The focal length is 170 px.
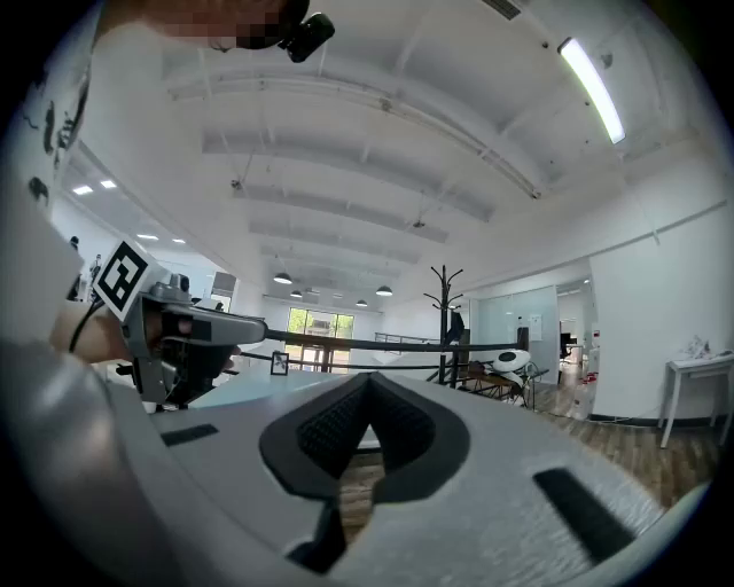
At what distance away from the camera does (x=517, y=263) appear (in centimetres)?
250.9

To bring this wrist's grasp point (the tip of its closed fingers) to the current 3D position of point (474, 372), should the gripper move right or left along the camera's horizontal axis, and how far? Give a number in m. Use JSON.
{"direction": "right", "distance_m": 1.097}

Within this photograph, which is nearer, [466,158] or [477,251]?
[466,158]

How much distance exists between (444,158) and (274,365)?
128.56 inches

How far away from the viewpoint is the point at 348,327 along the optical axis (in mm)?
7135

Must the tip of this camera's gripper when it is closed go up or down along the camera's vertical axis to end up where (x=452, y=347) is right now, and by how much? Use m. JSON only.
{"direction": "down", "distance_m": 0.609}

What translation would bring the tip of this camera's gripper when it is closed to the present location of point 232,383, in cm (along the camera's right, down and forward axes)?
(-69.6, 43.9, 57.8)

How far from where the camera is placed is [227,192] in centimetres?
303.4

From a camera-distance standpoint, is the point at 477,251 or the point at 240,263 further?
the point at 240,263

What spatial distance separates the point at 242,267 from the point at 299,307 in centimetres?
290.6

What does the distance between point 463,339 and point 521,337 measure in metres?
1.348

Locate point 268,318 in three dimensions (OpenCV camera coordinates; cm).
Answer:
(-434.9, 131.3, 685.3)

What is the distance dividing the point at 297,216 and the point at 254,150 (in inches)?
81.48

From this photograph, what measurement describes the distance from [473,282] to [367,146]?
3.371 metres

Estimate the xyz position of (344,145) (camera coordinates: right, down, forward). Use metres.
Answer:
(-0.374, -2.203, 2.200)

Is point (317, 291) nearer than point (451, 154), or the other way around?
point (451, 154)

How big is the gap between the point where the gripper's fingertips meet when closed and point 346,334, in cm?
725.3

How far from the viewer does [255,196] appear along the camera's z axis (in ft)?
10.826

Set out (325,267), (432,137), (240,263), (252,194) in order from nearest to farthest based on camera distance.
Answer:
(432,137), (252,194), (240,263), (325,267)

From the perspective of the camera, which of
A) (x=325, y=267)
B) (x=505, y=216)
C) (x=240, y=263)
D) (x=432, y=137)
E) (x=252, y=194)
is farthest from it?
(x=325, y=267)

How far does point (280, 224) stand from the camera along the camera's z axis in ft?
14.559

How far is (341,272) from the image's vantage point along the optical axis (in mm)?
6838

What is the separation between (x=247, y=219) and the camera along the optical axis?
423.9cm

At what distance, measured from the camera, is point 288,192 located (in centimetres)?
335.2

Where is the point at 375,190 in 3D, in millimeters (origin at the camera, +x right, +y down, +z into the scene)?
(133, -1938, 3177)

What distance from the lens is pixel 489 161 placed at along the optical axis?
5.746 ft

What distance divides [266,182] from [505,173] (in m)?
4.360
